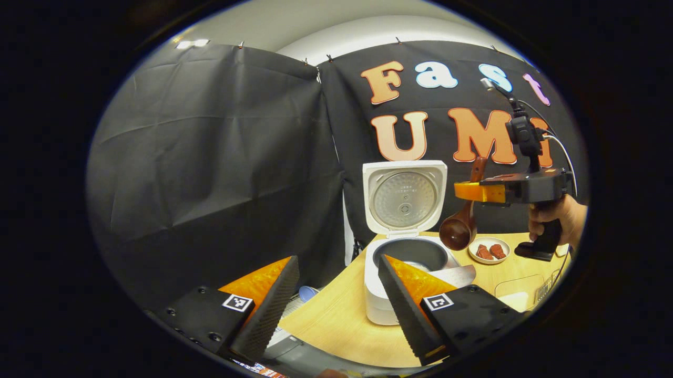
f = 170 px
If I'm looking through this camera, how far away is point (337, 66)? In cm, please. No need to be exact.
around 94cm
Where in the image do you see the white rice cooker, and how far from the camera (in cm)?
(377, 289), 26cm
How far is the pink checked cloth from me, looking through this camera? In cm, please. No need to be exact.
The camera can't see the pink checked cloth from here.
